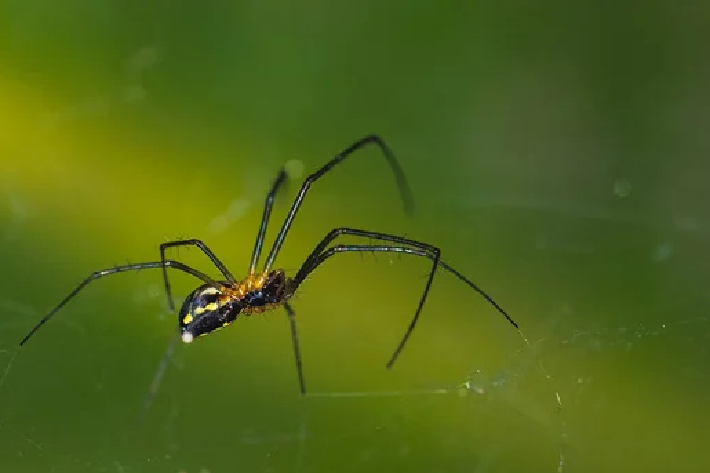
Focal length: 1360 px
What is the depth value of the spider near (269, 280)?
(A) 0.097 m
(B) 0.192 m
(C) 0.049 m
(A)
